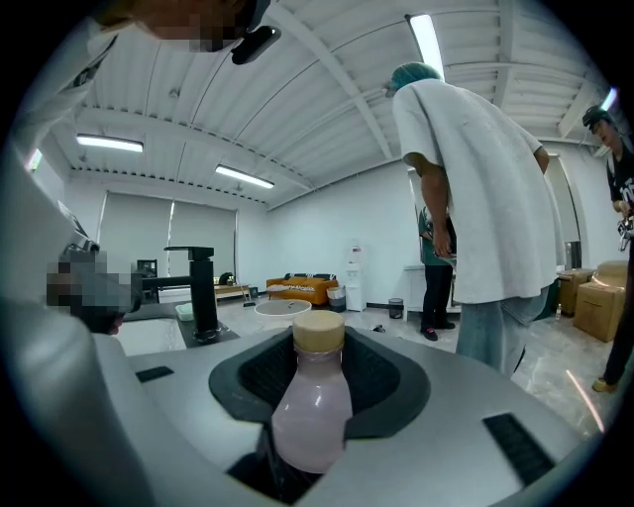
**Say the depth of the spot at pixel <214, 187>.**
3.19 m

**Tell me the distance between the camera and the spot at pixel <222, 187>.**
3.27 m

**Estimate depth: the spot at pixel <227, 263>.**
3.86 m

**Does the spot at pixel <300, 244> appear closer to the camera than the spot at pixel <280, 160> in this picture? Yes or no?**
no

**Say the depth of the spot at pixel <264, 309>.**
1.62 m

